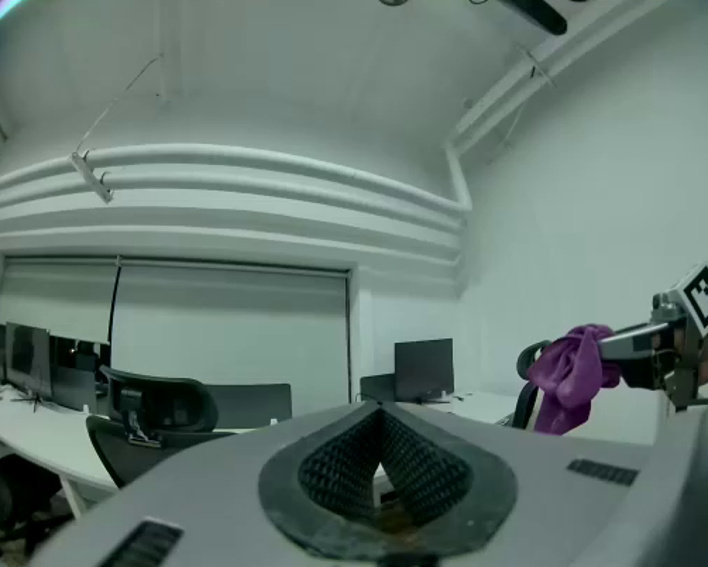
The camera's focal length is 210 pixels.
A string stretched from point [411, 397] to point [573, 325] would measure 3.8 feet.
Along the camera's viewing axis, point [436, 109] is 5.6 feet out.
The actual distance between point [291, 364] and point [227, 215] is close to 3.5 feet.
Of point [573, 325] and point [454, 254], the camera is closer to point [573, 325].
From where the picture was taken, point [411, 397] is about 3.8 feet away.
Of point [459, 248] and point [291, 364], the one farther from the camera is point [459, 248].
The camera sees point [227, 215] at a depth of 4.2 feet.
